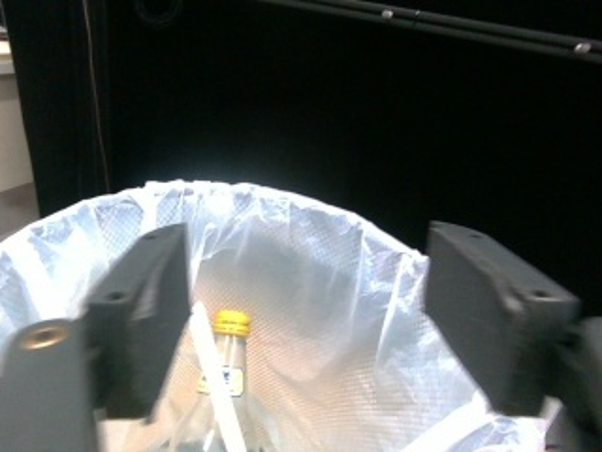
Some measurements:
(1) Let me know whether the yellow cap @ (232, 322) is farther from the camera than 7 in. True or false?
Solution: true
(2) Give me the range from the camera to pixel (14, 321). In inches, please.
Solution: 6.5
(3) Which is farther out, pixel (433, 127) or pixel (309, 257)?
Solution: pixel (433, 127)
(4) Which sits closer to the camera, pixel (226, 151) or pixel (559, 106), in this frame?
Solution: pixel (559, 106)
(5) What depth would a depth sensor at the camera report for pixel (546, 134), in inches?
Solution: 38.1
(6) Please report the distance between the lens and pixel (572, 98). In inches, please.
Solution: 36.4
